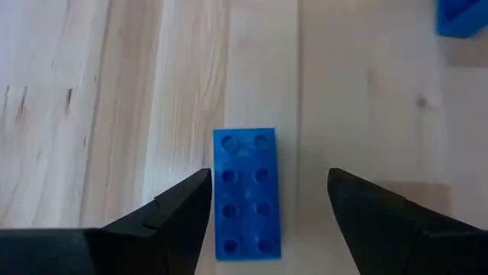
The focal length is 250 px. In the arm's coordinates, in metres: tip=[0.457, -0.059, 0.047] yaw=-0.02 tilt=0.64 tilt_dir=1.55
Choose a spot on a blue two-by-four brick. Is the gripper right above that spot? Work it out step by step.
Blue two-by-four brick: at (245, 195)
Where the gripper would land: (266, 185)
Offset right in the picture: about -0.011 m
Offset up in the picture: about -0.004 m
Picture right, in the arm's axes = (cos(yaw), sin(yaw)) = (cos(-0.02), sin(-0.02)) = (1.000, -0.020)
Picture up, in the arm's axes = (-sin(yaw), cos(yaw)) = (0.020, 1.000)
Move = offset right * picture right + offset up * picture up = -0.011 * (1.000, -0.020) + (-0.004) * (0.020, 1.000) = (-0.011, -0.004) m
Goal = tip + move = (0.457, -0.059) + (-0.011, -0.004) = (0.446, -0.063) m
Distance to move = sqrt((-0.011)^2 + (-0.004)^2) = 0.012 m
Lined up (within 0.02 m)? 0.012 < 0.02, so yes
